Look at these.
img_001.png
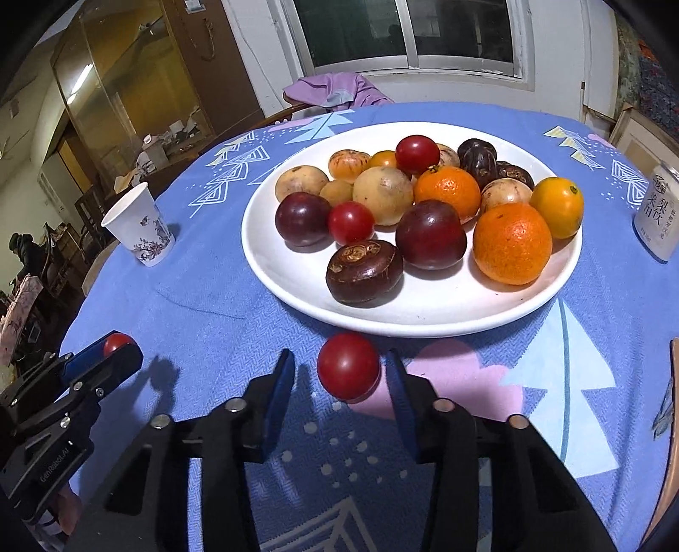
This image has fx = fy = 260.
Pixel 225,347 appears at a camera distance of 15.9 centimetres.
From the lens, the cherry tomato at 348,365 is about 11.0 centimetres away.
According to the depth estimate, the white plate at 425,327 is 9.9 centimetres from the camera.
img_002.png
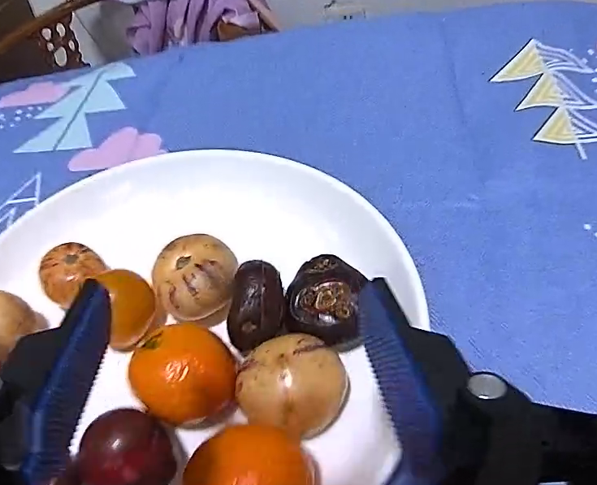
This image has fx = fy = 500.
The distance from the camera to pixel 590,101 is 32.5 centimetres.
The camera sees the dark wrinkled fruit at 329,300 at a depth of 22.0 centimetres.
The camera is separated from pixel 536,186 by 28.5 centimetres.
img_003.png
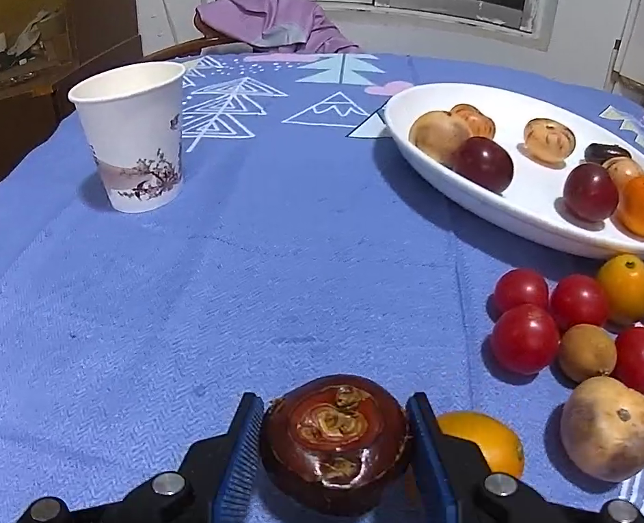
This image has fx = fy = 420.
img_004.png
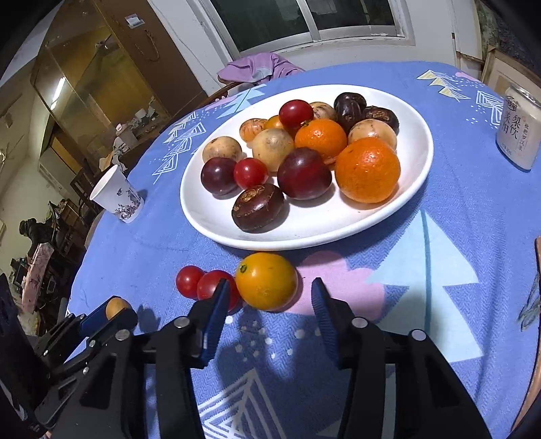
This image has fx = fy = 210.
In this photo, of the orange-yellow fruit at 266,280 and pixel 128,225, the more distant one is pixel 128,225.
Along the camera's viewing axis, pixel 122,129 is 89.0 centimetres out.
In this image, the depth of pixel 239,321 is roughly 13.8 centimetres.
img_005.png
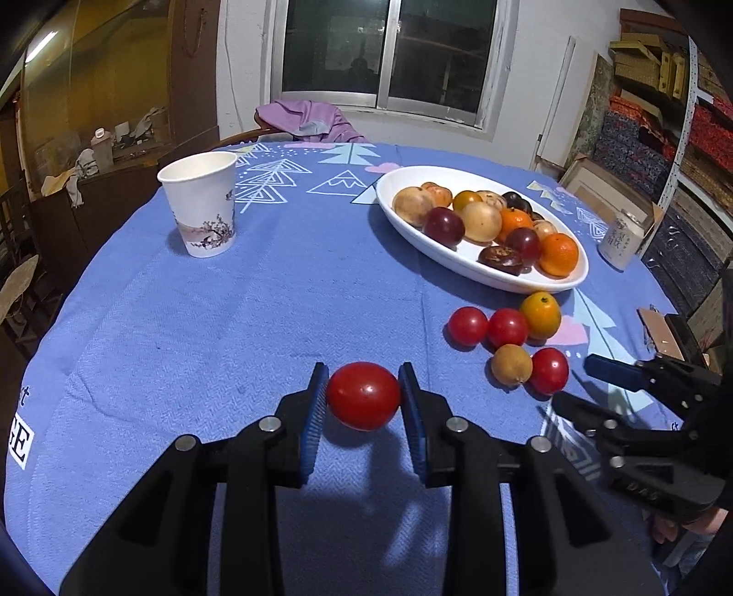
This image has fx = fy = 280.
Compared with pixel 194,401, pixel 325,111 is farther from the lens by 73.1 centimetres.
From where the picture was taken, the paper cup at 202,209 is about 19.3 centimetres away.
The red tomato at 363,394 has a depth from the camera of 9.9 centimetres.
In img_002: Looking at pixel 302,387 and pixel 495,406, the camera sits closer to pixel 495,406.
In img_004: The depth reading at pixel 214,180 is 18.1 centimetres.
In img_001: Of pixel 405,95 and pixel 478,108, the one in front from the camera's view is pixel 478,108.
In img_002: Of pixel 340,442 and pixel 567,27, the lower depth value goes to pixel 340,442.
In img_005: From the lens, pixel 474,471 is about 5.5 centimetres away.
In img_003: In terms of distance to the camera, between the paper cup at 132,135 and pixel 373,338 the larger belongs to the paper cup at 132,135.
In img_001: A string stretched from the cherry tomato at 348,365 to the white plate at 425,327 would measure 3.6 centimetres.
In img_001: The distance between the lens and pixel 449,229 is 12.5 centimetres.
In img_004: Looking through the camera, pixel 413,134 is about 14.1 centimetres away.
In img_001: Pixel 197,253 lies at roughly 23.6 centimetres from the camera.
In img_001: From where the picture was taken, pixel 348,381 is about 10.9 centimetres away.
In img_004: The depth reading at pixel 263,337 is 12.5 centimetres.
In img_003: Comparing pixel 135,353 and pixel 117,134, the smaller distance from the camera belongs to pixel 135,353.
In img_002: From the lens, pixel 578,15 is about 39.7 centimetres away.
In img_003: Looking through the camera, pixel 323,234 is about 23.4 centimetres away.
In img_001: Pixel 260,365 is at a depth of 14.6 centimetres.
